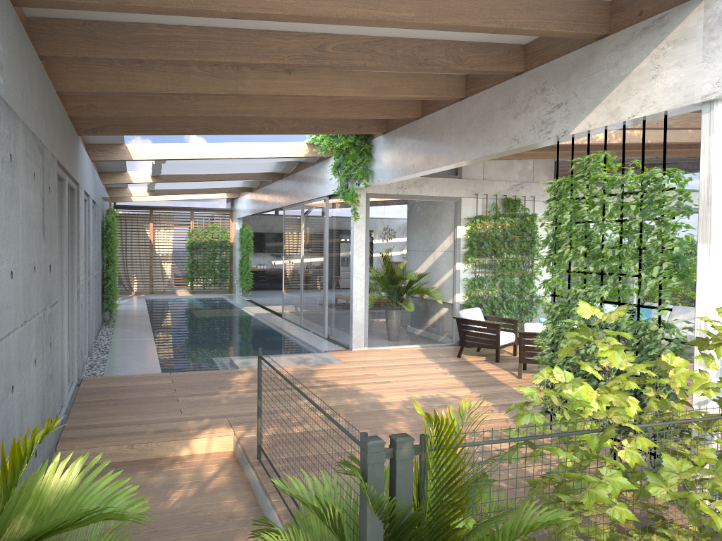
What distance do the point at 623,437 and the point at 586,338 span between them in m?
2.22

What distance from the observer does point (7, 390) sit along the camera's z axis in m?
3.29

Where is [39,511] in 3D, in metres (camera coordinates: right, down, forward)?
(-1.16, 0.87, 2.25)

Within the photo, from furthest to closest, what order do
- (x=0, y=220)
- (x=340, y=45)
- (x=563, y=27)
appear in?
(x=340, y=45) > (x=563, y=27) > (x=0, y=220)

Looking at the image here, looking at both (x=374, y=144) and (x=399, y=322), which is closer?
(x=374, y=144)

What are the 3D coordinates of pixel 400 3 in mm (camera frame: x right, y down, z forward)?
(271, -1817, 4257)

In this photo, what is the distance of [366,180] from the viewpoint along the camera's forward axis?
31.2 ft

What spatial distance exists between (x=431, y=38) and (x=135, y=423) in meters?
4.55

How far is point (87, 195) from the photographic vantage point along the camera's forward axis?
9507mm

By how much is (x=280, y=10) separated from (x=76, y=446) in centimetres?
396

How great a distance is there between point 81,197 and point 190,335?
16.8 ft

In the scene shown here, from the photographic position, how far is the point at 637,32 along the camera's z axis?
4.56m

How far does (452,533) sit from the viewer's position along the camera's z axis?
8.93 feet

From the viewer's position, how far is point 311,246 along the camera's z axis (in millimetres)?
12920

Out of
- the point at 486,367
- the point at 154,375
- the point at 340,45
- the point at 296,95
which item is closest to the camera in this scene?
the point at 340,45

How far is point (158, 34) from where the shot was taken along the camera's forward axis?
4.79 metres

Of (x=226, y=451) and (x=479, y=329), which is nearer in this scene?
(x=226, y=451)

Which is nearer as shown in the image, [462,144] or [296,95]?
[296,95]

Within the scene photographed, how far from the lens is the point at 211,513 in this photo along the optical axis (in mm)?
4448

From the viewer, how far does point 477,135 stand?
6.68 metres

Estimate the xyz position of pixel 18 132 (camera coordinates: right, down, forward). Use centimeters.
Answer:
(-198, -80, 362)

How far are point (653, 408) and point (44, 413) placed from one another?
4.14 metres

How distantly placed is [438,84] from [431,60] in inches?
51.3
